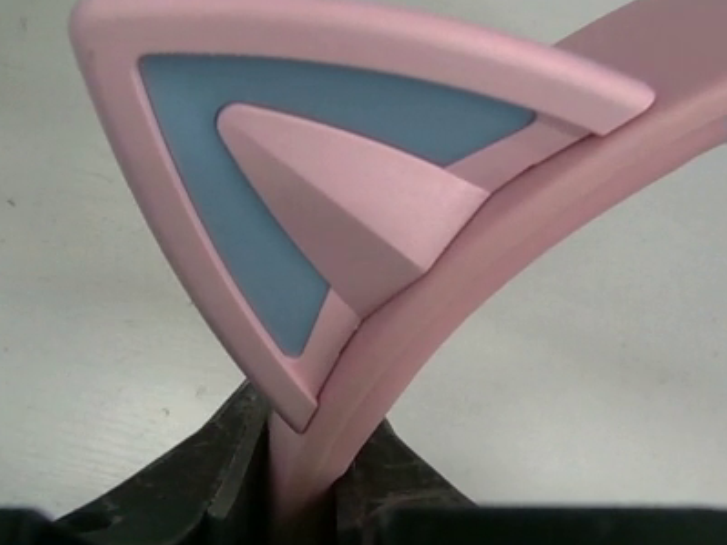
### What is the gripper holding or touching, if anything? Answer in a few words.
A pink headband with a cat ear

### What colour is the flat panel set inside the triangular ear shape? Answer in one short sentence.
The panel is greyish blue.

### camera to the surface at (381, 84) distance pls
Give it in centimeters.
6.9 cm

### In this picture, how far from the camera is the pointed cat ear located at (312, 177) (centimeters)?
7.3 cm

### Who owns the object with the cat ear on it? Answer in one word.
Unknown

